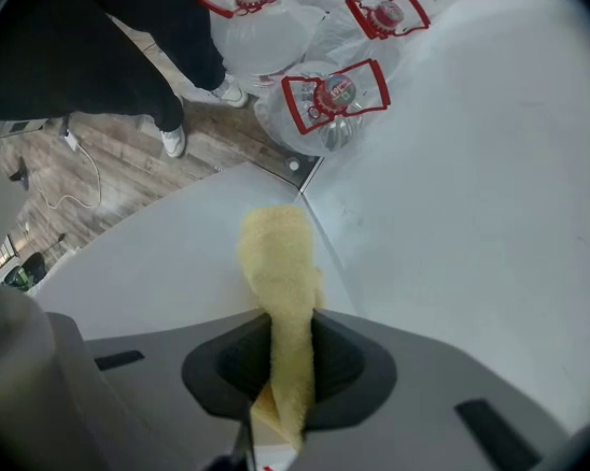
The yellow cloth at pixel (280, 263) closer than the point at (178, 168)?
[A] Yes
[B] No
A
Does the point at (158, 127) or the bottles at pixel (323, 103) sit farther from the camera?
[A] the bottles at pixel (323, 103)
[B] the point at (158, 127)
B
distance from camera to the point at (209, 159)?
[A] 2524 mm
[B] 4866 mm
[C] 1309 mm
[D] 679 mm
D
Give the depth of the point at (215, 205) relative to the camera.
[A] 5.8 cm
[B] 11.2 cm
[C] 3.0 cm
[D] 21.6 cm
D
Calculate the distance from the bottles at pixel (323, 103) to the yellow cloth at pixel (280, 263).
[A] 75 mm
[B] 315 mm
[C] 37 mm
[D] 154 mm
B
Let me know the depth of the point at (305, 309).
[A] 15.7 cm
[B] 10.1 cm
B
